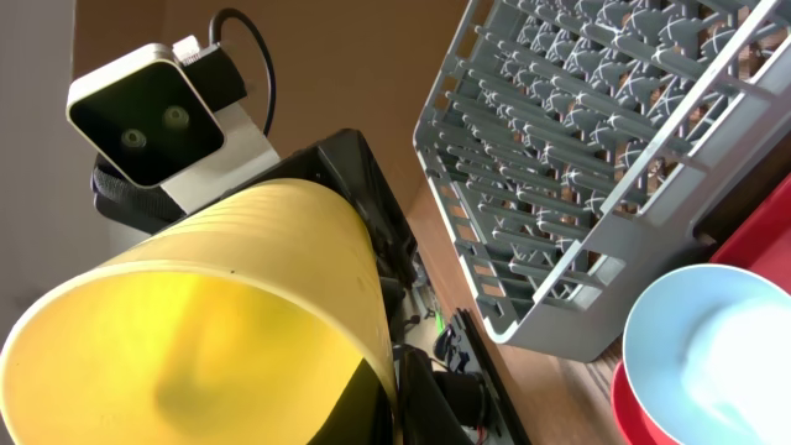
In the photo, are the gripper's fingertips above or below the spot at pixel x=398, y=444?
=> above
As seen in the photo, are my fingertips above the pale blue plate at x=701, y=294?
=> no
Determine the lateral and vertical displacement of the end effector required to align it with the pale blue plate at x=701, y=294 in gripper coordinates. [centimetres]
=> right: 22.2 centimetres / down: 9.6 centimetres
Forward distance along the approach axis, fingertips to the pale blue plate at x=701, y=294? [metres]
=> approximately 0.168 metres
